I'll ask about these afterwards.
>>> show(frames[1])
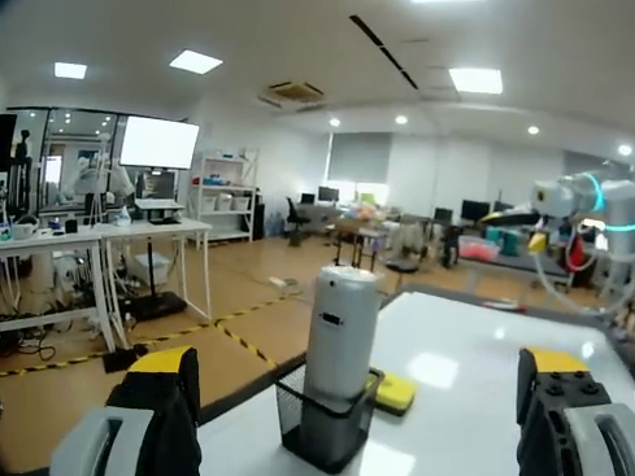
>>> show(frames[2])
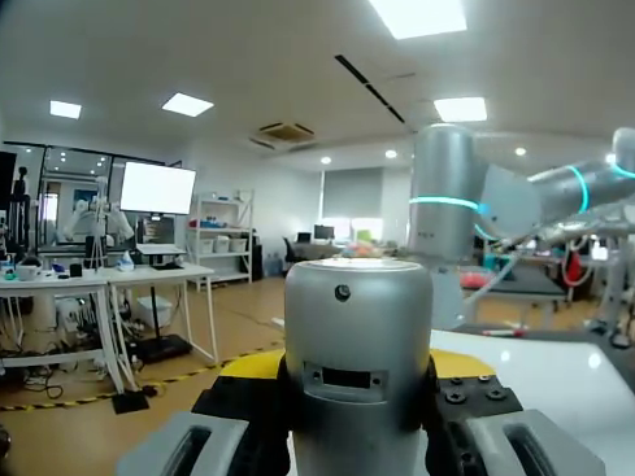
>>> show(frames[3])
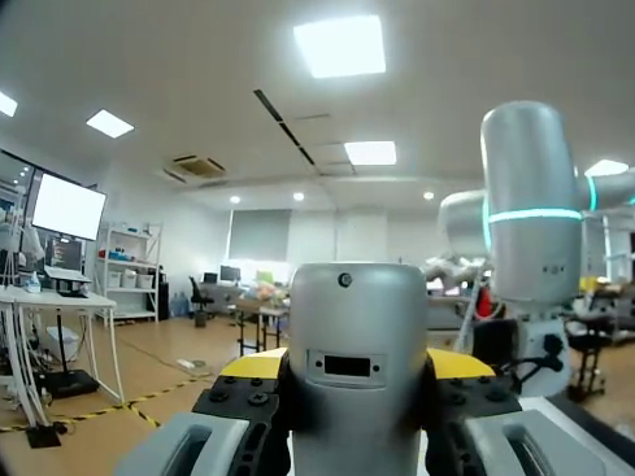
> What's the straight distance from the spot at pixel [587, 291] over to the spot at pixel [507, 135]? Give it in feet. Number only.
16.1
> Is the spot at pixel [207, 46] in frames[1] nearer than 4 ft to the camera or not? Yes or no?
No.
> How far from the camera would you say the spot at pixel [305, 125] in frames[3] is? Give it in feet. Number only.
9.3
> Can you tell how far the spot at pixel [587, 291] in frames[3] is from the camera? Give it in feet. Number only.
9.0
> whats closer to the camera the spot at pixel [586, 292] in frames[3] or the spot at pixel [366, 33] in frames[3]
spot at pixel [366, 33] in frames[3]
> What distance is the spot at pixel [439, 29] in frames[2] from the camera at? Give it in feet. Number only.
4.7
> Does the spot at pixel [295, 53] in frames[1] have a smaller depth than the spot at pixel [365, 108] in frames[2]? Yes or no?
Yes.
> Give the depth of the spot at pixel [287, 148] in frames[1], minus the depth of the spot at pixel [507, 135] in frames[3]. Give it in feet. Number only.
17.8
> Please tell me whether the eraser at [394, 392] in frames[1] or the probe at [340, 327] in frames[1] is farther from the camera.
eraser
